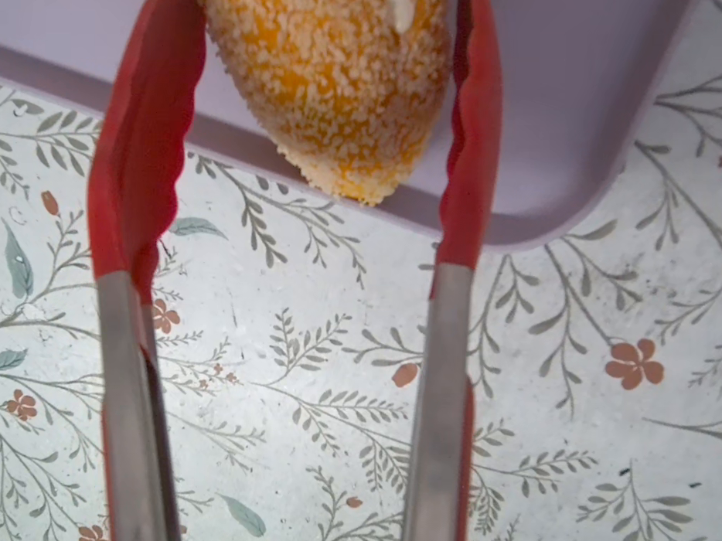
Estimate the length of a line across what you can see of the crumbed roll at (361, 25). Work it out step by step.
Physical span ≈ 5.9 cm
Opposite edges: (211, 38), (445, 19)
Span in pixels = √((445 − 211)² + (38 − 19)²) = 235 px
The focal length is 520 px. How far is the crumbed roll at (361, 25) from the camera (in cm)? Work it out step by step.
Distance = focal length × physical span / span in pixels = 520 × 5.9 / 235 = 13.1 cm
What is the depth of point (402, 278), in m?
0.192
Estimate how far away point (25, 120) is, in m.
0.205
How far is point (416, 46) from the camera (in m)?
0.128
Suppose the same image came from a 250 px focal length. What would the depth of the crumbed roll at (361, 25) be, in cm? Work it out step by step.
Distance = focal length × physical span / span in pixels = 250 × 5.9 / 235 = 6.3 cm
